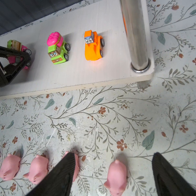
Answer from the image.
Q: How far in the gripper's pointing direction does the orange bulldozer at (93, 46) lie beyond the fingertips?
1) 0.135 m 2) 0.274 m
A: 1
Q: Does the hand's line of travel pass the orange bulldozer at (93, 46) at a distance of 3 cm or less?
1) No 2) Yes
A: 1
